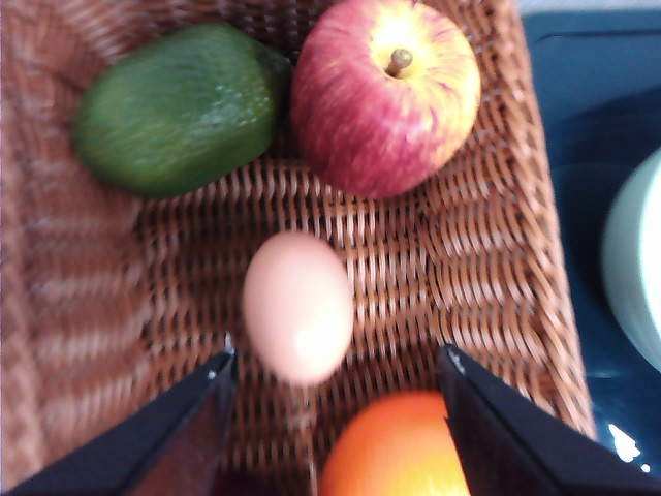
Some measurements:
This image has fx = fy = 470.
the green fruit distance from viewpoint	15.9 cm
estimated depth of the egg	17.6 cm
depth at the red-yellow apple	15.5 cm
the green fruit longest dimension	8.5 cm
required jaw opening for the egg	4.3 cm
